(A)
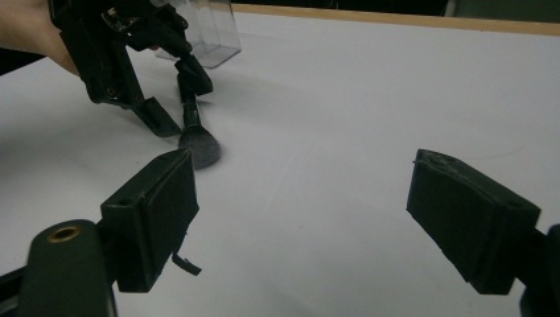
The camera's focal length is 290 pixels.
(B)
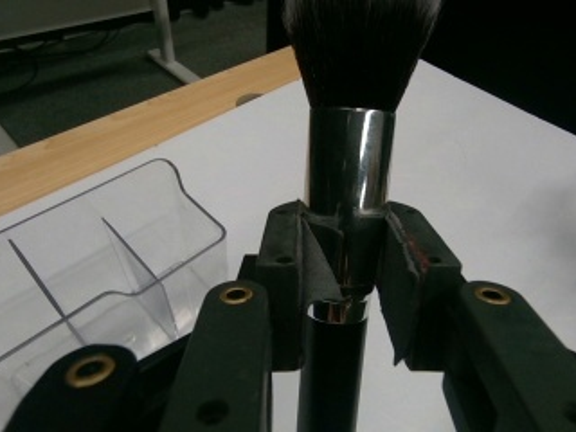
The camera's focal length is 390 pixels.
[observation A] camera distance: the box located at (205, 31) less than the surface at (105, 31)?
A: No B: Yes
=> A
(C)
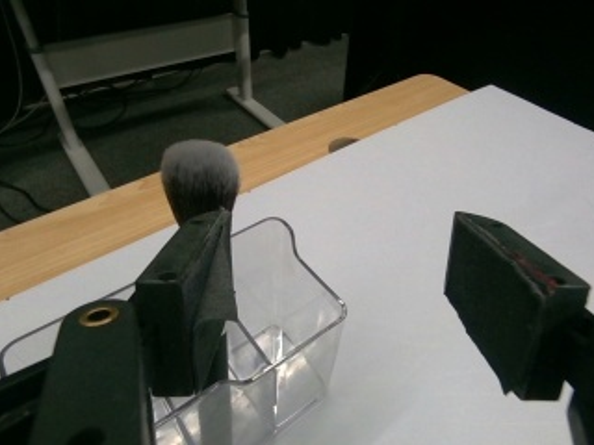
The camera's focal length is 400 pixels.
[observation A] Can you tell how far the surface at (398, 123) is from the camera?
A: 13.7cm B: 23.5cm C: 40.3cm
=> B
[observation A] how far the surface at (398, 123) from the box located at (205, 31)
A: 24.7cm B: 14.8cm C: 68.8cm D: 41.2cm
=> A
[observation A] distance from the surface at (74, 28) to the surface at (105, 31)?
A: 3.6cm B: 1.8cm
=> B
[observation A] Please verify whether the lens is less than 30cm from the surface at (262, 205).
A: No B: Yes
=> B
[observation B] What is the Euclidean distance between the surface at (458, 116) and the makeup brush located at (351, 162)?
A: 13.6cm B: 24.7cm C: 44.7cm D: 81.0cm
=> C
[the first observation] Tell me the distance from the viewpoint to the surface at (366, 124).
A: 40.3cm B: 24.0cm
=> B
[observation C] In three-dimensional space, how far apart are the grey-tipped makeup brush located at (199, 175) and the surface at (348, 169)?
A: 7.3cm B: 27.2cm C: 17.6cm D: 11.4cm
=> B
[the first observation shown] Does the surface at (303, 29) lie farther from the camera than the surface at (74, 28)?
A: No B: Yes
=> B
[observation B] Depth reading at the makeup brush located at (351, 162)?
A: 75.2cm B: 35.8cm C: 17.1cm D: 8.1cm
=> D
